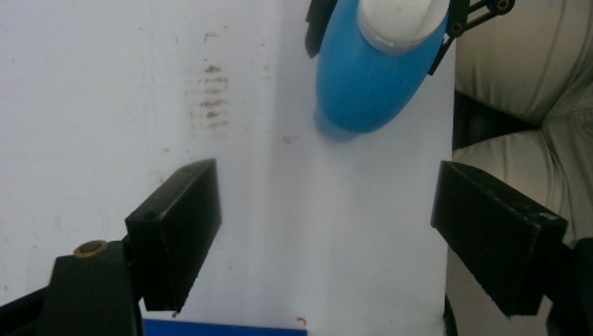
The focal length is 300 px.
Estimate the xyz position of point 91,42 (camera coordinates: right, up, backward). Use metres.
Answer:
(-0.208, 0.128, -0.307)

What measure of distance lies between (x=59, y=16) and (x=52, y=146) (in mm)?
134

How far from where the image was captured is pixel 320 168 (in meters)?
0.302

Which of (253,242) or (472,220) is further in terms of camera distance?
(253,242)

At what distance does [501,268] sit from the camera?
0.073 metres

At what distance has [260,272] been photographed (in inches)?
12.29

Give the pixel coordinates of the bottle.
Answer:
[371, 77]

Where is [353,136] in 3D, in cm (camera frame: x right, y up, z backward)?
(5.7, 3.0, -29.8)

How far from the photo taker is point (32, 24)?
309 millimetres

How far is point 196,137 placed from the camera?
1.007ft

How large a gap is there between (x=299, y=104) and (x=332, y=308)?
0.210m

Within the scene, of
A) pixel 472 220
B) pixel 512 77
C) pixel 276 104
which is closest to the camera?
pixel 472 220

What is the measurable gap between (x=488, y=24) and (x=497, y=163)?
0.620 ft

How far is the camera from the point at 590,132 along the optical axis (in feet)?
1.226

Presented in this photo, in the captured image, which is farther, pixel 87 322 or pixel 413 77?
pixel 413 77

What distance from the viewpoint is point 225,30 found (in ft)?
0.978

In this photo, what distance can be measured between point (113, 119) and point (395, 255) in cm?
31.9

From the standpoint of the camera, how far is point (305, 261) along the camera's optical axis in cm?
30.9
